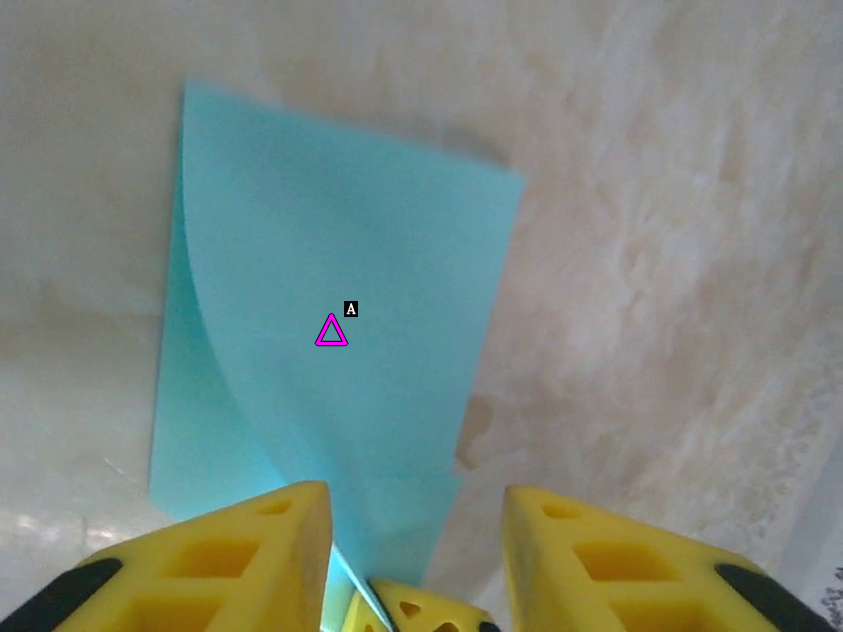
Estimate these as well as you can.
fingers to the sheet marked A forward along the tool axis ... 5.6 cm.
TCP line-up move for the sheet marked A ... Left by 2.3 cm and up by 0.8 cm.
